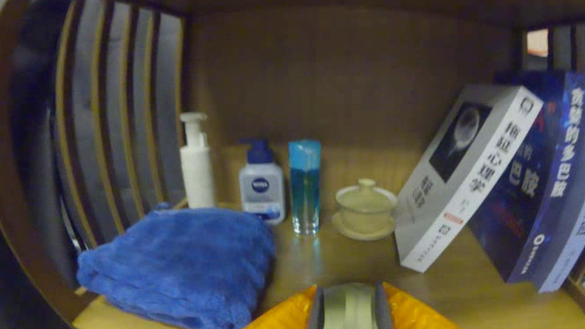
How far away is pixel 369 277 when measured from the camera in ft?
0.940

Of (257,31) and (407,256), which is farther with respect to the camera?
(257,31)

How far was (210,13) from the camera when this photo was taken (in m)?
0.396

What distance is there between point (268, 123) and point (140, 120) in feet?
0.646

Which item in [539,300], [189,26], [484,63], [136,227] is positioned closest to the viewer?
[539,300]

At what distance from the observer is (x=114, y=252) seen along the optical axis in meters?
0.234

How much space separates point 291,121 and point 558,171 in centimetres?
36.5

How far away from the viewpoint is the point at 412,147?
41.9 centimetres

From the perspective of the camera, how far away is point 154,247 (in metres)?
0.257

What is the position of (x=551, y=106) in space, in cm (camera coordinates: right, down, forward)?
(23.5, -6.9, 18.3)

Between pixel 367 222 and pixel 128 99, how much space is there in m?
0.347

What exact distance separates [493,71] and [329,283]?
16.86 inches

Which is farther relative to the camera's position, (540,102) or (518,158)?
(518,158)

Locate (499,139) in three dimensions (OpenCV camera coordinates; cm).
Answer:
(19.2, -3.0, 22.0)

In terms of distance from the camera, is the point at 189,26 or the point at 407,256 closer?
the point at 407,256

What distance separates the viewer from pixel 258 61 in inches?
16.49

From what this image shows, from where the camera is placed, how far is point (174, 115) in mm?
430

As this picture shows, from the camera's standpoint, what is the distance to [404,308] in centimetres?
10.1

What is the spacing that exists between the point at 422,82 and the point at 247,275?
375 millimetres

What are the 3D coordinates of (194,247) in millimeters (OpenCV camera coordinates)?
(-100, 90, 262)

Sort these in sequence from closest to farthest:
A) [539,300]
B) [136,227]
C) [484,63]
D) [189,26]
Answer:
[539,300] → [136,227] → [484,63] → [189,26]

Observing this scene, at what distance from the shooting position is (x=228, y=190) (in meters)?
0.500

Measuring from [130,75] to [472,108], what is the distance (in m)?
0.425
